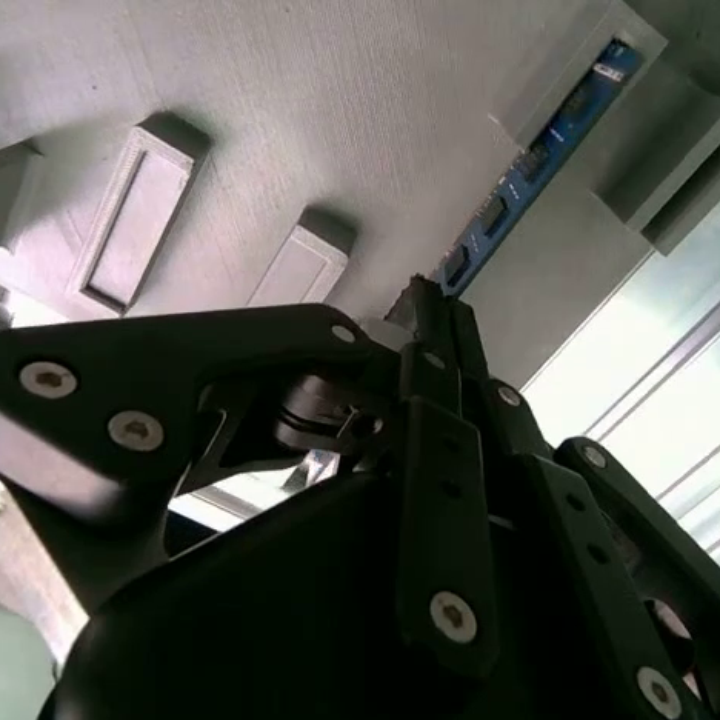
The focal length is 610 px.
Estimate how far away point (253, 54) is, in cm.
15.2
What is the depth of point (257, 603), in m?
0.065
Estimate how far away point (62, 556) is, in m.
0.068
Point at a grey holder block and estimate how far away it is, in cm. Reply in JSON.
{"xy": [162, 157], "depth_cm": 15.5}
